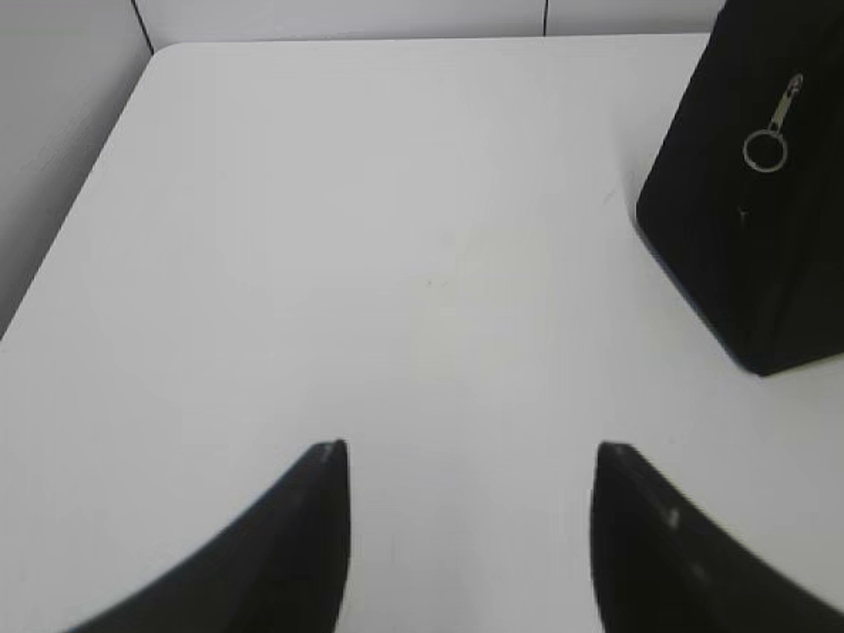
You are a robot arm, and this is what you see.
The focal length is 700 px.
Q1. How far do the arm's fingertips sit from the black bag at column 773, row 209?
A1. 0.286 m

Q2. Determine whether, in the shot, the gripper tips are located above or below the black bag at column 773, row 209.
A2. below

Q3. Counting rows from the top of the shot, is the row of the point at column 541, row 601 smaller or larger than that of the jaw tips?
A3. larger

